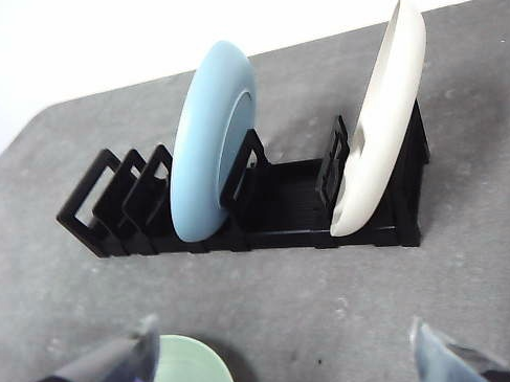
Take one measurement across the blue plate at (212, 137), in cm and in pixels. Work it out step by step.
Actual size ≈ 18.5 cm
Edge pixels: (183, 240), (238, 47)
Size in pixels = √((238 − 183)² + (240 − 47)²) = 201 px
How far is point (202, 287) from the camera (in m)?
0.502
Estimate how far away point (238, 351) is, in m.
0.434
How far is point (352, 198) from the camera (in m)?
0.345
